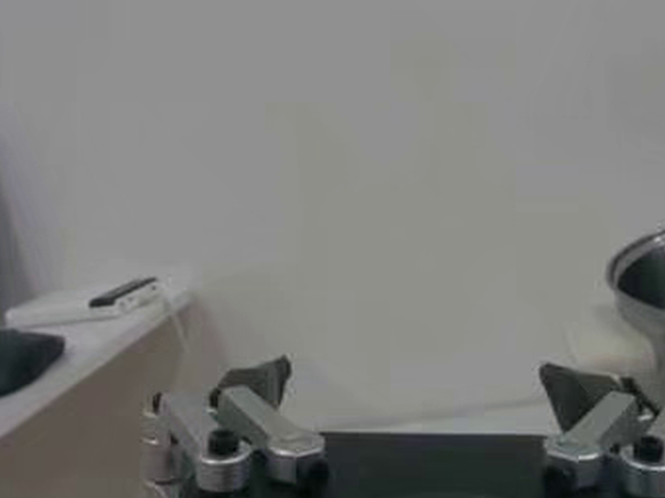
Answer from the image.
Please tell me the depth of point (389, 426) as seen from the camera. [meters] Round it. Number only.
0.77

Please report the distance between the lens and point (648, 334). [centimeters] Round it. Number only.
34

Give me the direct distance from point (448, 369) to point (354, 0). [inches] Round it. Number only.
17

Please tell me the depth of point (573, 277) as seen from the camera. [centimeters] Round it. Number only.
69

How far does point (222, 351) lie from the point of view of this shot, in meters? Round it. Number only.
0.83

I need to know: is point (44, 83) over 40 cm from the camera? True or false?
True

